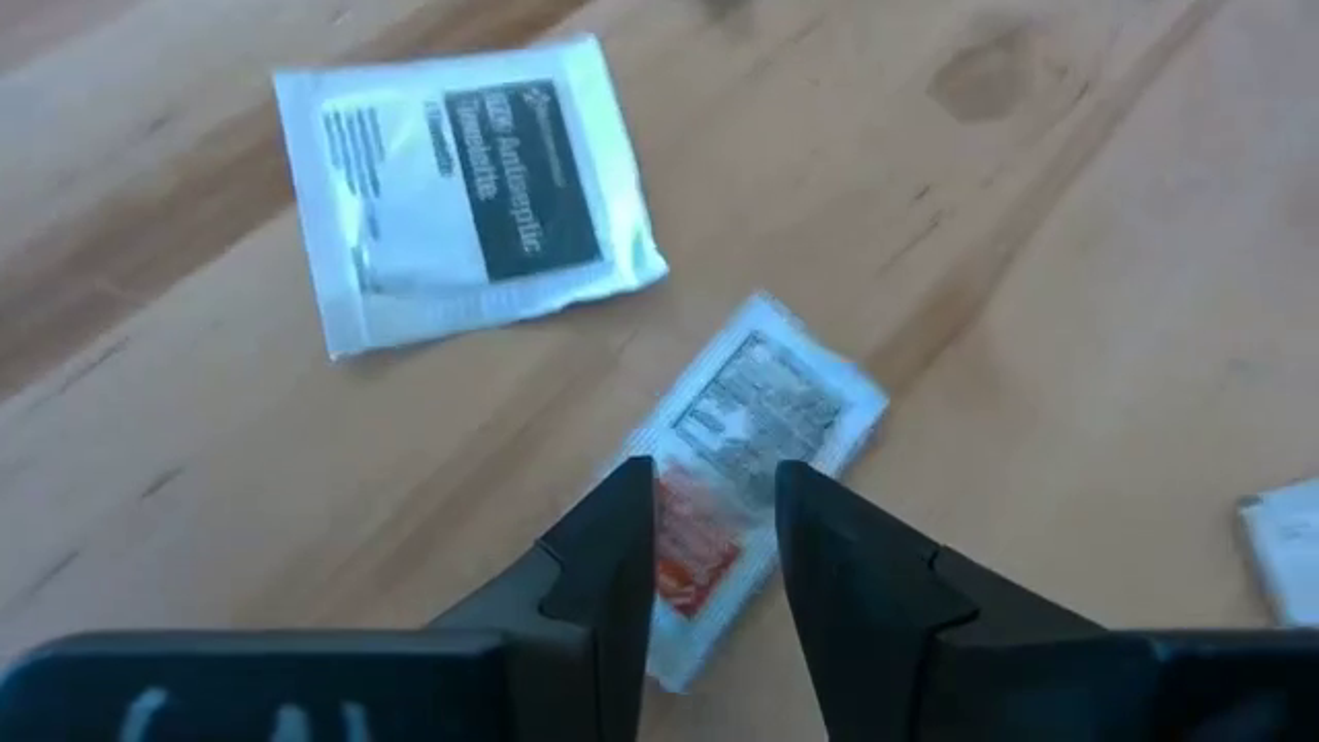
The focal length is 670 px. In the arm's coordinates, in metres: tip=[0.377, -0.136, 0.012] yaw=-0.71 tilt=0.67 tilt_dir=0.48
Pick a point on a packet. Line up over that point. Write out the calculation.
Packet: pixel (747, 464)
Spot straight below the gripper: (704, 498)
Offset right in the image ~ 0.008 m
Offset up in the image ~ 0.006 m
Image right, in the arm's axes = (cos(yaw), sin(yaw)) = (cos(-0.71), sin(-0.71)) = (0.758, -0.652)
Image up, in the arm's axes = (-sin(yaw), cos(yaw)) = (0.652, 0.758)
Move = offset right * image right + offset up * image up = 0.008 * (0.758, -0.652) + 0.006 * (0.652, 0.758) = (0.010, -0.001) m
New position = tip + move = (0.377, -0.136) + (0.010, -0.001) = (0.387, -0.137) m
Length of the move = sqrt(0.010**2 + (-0.001)**2) = 0.010 m
Already lined up (within 0.02 m)? 0.010 < 0.02, so yes
